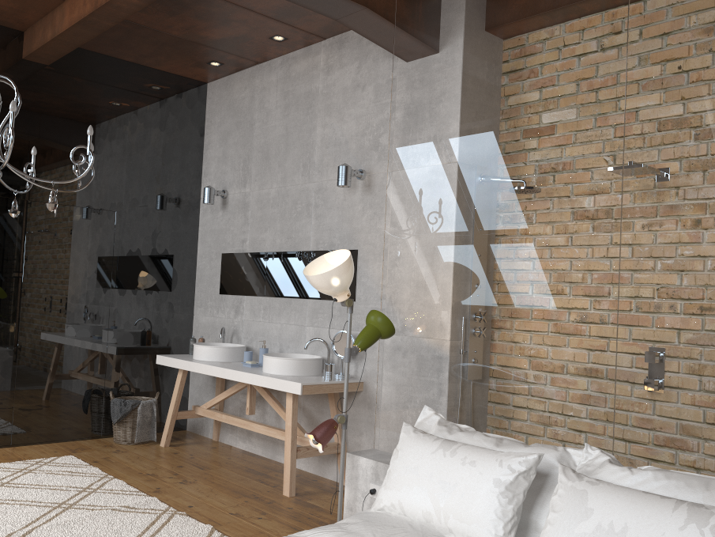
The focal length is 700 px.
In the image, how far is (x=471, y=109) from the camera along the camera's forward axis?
360 centimetres

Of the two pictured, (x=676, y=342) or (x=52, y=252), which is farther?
(x=52, y=252)

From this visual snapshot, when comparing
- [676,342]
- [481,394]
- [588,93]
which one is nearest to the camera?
[676,342]

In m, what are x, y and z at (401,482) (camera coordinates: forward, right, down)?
(2.94, 0.19, 0.90)

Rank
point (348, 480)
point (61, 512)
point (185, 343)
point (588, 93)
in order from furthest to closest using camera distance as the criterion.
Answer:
point (185, 343)
point (61, 512)
point (348, 480)
point (588, 93)

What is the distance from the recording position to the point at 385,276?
13.0 ft

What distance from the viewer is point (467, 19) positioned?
12.0 ft

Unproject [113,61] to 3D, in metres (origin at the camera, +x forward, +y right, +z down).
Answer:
(6.19, -2.16, -1.83)

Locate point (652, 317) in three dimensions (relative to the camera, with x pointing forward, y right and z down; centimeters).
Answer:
(285, 119, 20)

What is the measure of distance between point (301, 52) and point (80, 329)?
3.00 metres

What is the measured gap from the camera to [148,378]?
642 centimetres

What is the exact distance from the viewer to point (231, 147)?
6432 millimetres

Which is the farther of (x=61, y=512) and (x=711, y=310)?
(x=61, y=512)

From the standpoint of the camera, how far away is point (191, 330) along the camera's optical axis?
265 inches

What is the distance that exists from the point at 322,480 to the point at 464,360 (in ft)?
6.81

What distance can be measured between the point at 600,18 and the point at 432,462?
2.06 m

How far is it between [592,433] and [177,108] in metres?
5.03

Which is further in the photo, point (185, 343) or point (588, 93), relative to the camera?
point (185, 343)

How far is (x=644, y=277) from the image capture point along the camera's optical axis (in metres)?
2.88

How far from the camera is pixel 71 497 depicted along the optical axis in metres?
4.34

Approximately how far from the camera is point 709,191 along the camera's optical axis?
2.72m

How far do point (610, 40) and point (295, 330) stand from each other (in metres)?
3.31

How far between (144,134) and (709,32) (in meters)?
4.93
